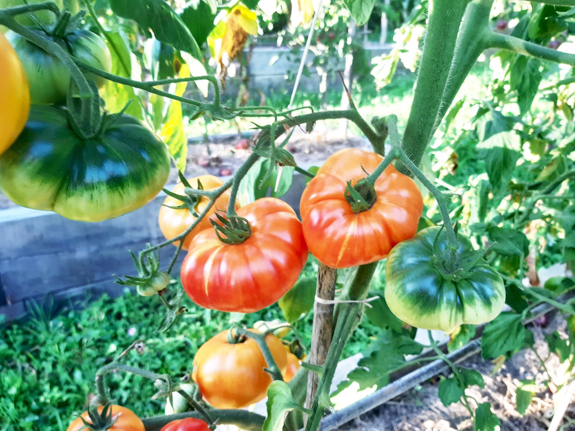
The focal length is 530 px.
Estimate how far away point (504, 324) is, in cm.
60.4
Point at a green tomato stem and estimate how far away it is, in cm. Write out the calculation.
Position in the image: (436, 195)
Edges: (399, 148), (458, 247)
Size in pixels = √((458 - 399)² + (247 - 148)²) = 115 px
Real size ≈ 6.6 cm
Distance = focal length · real size / size in pixels = 530 · 6.6 / 115 = 30.4 cm
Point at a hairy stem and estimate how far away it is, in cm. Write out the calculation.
Position in the image: (238, 181)
Edges: (226, 215), (252, 153)
Size in pixels = √((252 - 226)² + (215 - 153)²) = 67 px
Real size ≈ 4.4 cm
Distance = focal length · real size / size in pixels = 530 · 4.4 / 67 = 34.8 cm
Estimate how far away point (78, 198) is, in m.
0.28
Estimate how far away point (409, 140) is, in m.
0.37
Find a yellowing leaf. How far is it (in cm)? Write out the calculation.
Position in the image: (176, 124)
Edges: (178, 168), (182, 64)
Size in pixels = √((182 - 178)² + (168 - 64)²) = 104 px
Real size ≈ 9.1 cm
Distance = focal length · real size / size in pixels = 530 · 9.1 / 104 = 46.4 cm
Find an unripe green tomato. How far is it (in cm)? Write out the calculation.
Position in the image: (53, 68)
Edges: (25, 69), (109, 53)
Size in pixels = √((109 - 25)² + (69 - 53)²) = 86 px
Real size ≈ 4.6 cm
Distance = focal length · real size / size in pixels = 530 · 4.6 / 86 = 28.3 cm
